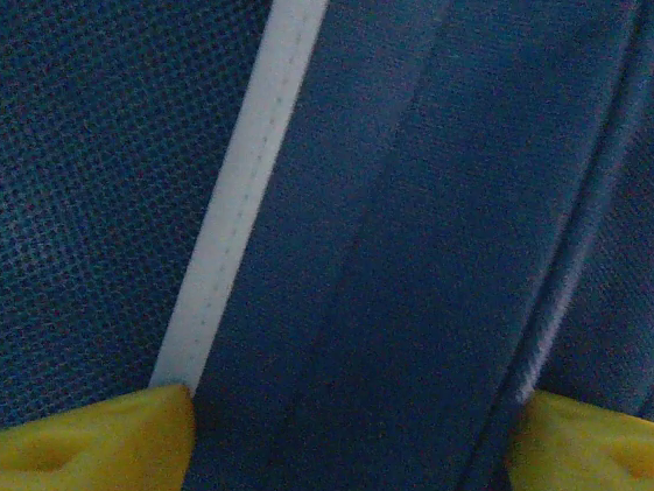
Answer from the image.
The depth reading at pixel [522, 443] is 83 mm.
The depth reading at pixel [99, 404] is 82 mm.
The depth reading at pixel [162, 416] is 81 mm.
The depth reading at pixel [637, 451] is 69 mm.
